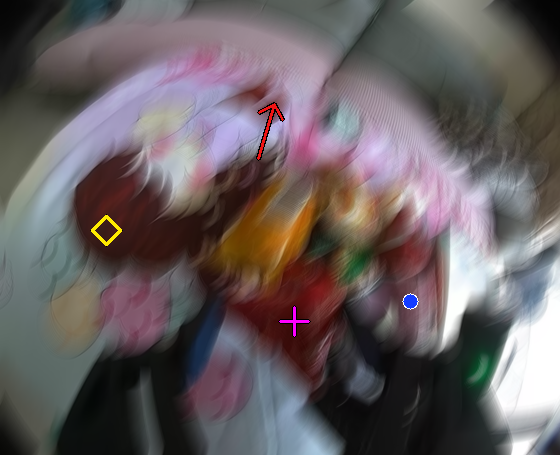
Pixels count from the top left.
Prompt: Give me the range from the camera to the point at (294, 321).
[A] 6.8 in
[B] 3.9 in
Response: [B] 3.9 in

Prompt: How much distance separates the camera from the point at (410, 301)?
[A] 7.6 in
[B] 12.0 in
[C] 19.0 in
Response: [A] 7.6 in

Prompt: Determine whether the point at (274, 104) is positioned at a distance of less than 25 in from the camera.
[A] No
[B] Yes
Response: [B] Yes

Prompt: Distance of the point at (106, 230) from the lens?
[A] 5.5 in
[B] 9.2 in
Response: [A] 5.5 in

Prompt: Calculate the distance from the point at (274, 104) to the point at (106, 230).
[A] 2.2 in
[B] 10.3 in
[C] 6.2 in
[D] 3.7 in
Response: [B] 10.3 in

